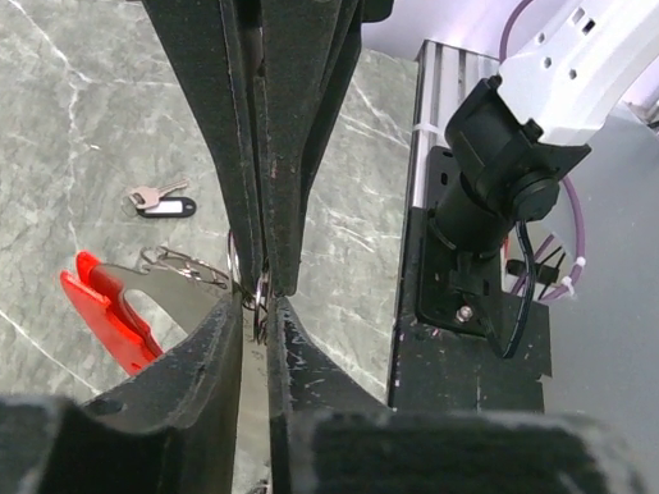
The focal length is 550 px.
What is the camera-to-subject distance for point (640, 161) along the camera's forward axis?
641 mm

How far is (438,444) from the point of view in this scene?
33mm

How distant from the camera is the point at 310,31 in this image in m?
0.105

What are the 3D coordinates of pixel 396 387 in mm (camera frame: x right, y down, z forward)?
(47, 102, 410)

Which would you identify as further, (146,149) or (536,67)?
(146,149)

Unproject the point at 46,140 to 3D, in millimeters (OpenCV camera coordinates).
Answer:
(-245, -92, 455)

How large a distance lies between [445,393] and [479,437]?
0.399m

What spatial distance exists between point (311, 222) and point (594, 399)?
261 mm

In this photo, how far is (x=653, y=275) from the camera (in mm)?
541

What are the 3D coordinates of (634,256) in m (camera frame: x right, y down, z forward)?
(0.287, 0.009, 0.550)

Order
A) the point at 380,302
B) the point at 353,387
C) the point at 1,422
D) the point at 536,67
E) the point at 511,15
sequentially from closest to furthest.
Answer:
the point at 1,422 → the point at 353,387 → the point at 536,67 → the point at 380,302 → the point at 511,15

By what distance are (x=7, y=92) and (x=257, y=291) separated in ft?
1.502

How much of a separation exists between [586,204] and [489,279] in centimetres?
17.0

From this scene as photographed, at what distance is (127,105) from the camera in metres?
0.500

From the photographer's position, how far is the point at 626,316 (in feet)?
1.649

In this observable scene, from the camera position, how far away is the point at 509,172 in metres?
0.384

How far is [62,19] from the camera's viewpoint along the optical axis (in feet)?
1.790

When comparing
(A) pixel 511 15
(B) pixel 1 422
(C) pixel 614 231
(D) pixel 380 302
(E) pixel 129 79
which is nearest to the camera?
(B) pixel 1 422

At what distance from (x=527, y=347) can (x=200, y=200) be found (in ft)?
0.956

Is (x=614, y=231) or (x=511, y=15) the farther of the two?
(x=511, y=15)

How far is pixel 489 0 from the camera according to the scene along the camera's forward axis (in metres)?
0.634

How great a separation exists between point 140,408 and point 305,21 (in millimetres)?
75

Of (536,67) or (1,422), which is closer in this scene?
(1,422)
